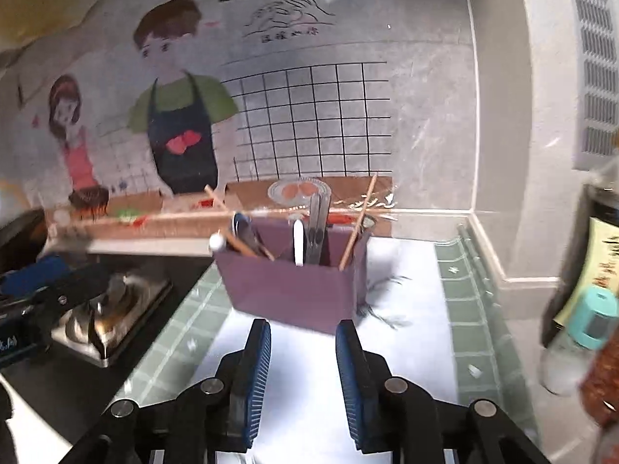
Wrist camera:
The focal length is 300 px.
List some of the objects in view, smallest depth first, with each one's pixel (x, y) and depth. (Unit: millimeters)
1. gas stove: [69, 388], 292 mm
2. purple utensil box: [317, 297], 331 mm
3. gas stove: [97, 330], 382 mm
4. metal spoon: [242, 228], 401 mm

